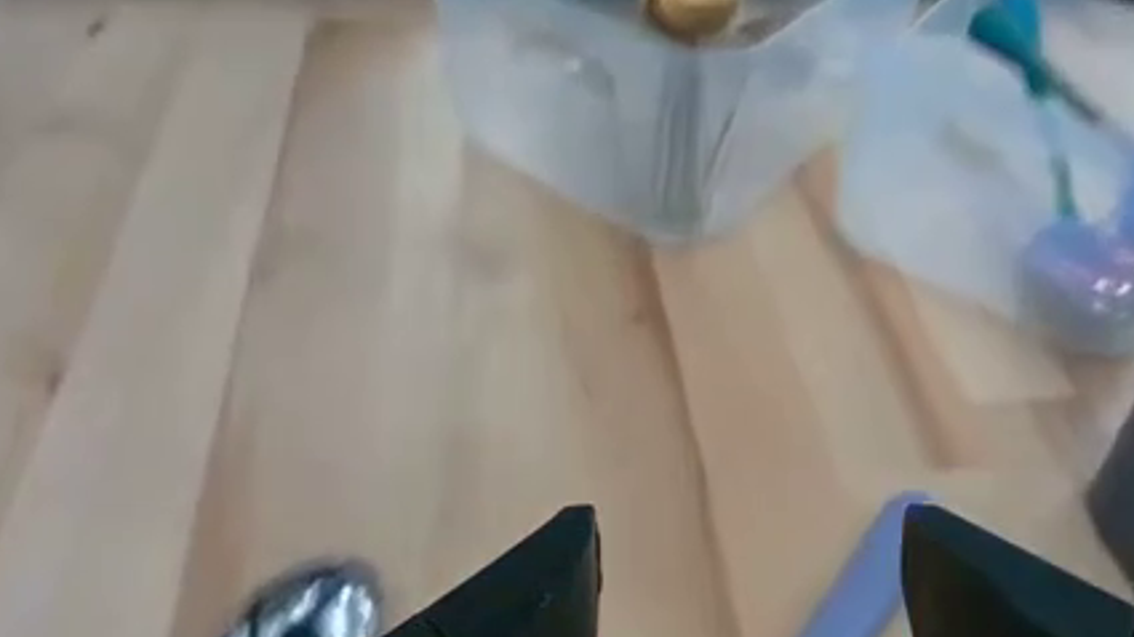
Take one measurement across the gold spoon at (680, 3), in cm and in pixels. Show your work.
Actual span: about 4.6 cm
Endpoints: (644, 3), (740, 3)
Span in the image = 740 - 644 = 96 px
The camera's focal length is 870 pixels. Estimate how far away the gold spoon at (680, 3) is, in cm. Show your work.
Depth = focal length * actual span / span in the image = 870 * 4.6 / 96 = 41.7 cm
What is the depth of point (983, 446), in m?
0.274
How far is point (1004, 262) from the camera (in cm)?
29.8
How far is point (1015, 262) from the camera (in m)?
0.295
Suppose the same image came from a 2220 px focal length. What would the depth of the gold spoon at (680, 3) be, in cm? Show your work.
Depth = focal length * actual span / span in the image = 2220 * 4.6 / 96 = 106.4 cm
